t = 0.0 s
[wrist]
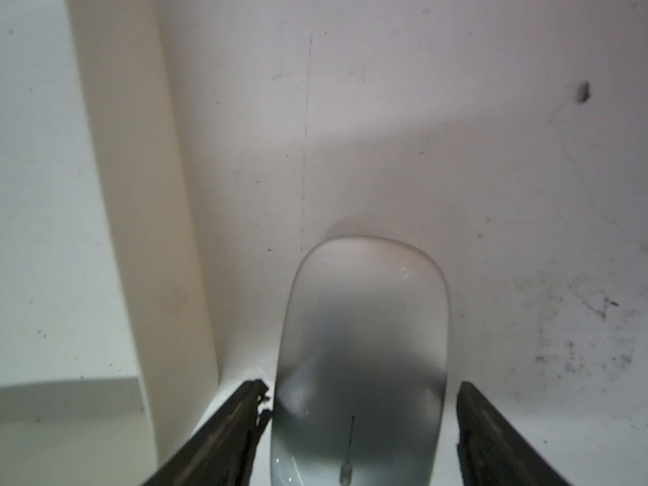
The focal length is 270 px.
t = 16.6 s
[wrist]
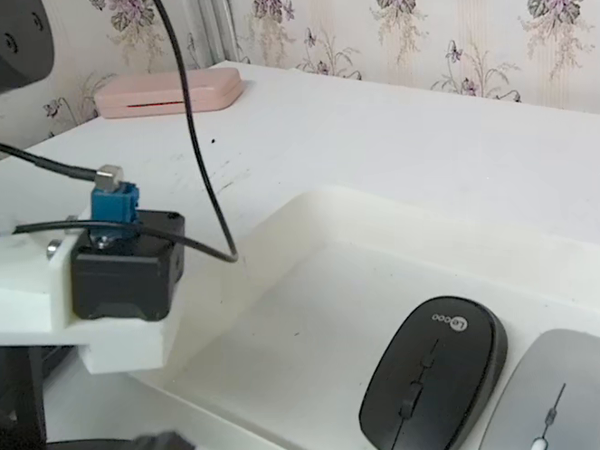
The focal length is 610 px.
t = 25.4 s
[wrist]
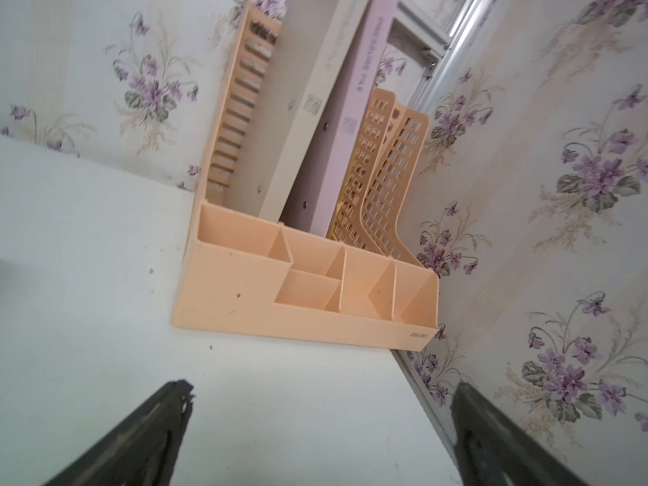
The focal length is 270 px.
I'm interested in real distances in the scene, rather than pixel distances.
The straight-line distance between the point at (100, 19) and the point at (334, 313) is eighteen inches.
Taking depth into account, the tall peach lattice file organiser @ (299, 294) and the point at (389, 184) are thirteen inches apart.
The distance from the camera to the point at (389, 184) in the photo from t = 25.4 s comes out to twenty-two inches.
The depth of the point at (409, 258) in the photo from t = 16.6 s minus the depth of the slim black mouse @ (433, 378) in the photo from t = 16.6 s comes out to five inches.
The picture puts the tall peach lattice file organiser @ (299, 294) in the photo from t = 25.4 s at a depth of twelve inches.
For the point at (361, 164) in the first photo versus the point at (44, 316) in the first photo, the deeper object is the point at (44, 316) in the first photo.
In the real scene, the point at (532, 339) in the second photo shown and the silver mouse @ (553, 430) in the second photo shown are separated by three inches, point to point.
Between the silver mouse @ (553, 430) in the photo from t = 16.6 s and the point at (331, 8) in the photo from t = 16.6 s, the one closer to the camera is the silver mouse @ (553, 430) in the photo from t = 16.6 s.
